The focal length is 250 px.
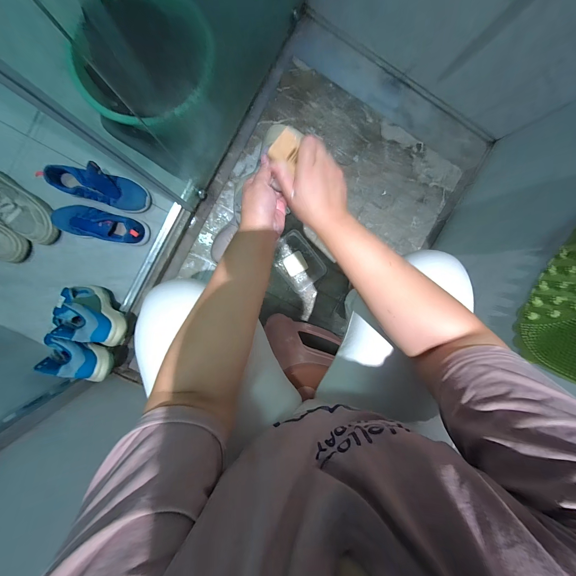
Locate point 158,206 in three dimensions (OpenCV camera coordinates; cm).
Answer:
(-42.6, -27.0, 82.9)

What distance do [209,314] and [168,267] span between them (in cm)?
63.5

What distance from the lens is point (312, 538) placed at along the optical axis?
0.589 feet

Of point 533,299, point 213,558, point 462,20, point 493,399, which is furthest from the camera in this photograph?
point 462,20

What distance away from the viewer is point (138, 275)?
789 mm

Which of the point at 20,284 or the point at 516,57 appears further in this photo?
the point at 20,284

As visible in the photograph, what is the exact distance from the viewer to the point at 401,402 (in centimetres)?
37.8

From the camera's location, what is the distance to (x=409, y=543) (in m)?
0.165

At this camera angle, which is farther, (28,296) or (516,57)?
(28,296)

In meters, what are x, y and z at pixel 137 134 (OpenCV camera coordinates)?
(-0.482, -0.490, 0.804)

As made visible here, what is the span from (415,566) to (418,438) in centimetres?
10.0

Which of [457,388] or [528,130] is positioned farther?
[528,130]

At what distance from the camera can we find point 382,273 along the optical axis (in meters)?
0.343

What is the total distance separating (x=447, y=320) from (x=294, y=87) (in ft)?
3.049

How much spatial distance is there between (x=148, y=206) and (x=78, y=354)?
1.579 feet

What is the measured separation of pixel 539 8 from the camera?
59.7 centimetres

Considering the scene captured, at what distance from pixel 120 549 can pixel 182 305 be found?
0.299 meters

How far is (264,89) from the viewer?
0.843 meters

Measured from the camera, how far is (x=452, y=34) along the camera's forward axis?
0.715 metres

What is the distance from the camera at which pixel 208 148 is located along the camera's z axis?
820 millimetres

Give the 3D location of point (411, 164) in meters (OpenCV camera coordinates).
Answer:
(0.455, -0.453, 0.925)

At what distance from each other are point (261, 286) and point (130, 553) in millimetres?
274

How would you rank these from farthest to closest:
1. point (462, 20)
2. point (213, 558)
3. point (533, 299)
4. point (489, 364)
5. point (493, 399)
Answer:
1. point (462, 20)
2. point (533, 299)
3. point (489, 364)
4. point (493, 399)
5. point (213, 558)
